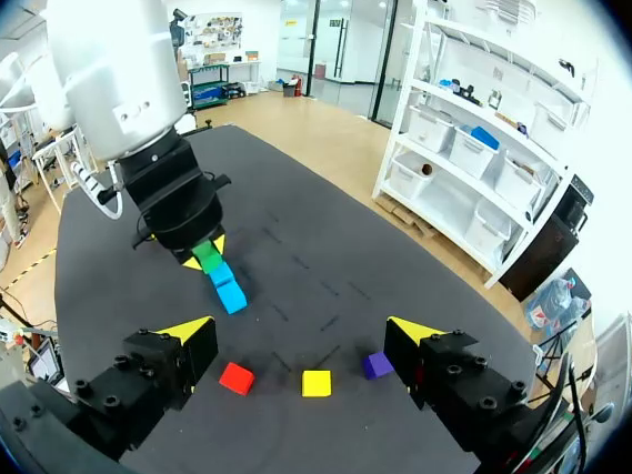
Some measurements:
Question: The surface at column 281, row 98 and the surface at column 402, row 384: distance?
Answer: 408.8 cm

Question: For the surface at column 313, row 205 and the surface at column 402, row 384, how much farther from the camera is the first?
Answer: 23.0 cm

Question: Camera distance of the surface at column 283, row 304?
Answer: 32.8 cm

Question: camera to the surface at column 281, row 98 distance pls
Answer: 340.3 cm

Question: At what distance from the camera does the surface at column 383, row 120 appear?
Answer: 301.0 cm

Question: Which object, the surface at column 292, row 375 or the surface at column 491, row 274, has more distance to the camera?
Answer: the surface at column 491, row 274

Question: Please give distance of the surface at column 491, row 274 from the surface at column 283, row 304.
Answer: 165.6 cm

